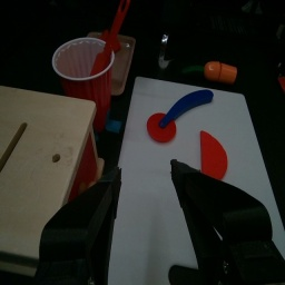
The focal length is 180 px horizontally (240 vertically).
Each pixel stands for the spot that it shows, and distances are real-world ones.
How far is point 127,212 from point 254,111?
1.132 feet

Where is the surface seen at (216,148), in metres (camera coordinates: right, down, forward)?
(0.142, 0.007, 0.336)

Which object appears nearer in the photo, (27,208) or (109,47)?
(27,208)

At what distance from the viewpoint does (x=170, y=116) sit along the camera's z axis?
1.180ft

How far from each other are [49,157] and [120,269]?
5.80 inches

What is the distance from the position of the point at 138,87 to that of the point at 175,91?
0.294 feet

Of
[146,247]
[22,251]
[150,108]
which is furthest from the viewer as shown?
[150,108]

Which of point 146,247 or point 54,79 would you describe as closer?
point 146,247

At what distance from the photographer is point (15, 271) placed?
15.8 cm

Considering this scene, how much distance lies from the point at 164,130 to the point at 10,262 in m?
0.27

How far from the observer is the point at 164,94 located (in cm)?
41.8

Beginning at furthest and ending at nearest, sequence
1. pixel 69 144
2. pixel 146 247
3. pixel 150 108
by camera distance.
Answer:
1. pixel 150 108
2. pixel 146 247
3. pixel 69 144

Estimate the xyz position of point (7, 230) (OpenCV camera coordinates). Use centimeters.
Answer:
(-11.9, 5.7, 15.2)

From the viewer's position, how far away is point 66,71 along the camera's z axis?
30.5 cm

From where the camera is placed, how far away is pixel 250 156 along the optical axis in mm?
345

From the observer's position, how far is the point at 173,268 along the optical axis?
0.794 feet

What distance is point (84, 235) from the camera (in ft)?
0.23

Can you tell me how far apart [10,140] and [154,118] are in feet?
0.81

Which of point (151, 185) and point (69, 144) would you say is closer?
point (69, 144)

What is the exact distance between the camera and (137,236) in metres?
0.26

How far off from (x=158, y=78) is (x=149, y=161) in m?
0.20

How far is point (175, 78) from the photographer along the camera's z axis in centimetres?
45.0

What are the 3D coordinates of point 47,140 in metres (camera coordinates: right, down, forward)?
(-0.110, -0.003, 0.200)
